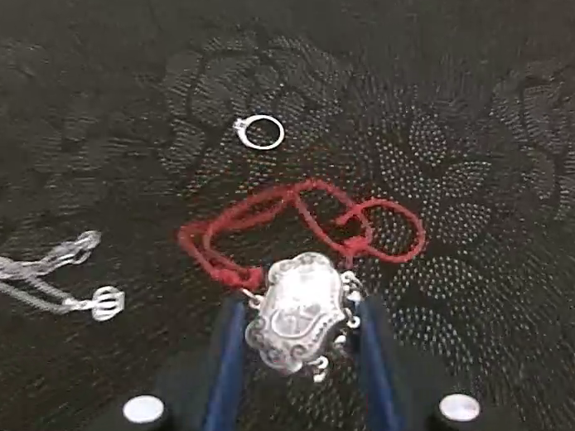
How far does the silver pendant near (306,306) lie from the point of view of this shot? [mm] The camera is separated from the silver pendant near (306,306) by 122 millimetres.
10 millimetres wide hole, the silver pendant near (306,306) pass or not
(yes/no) no
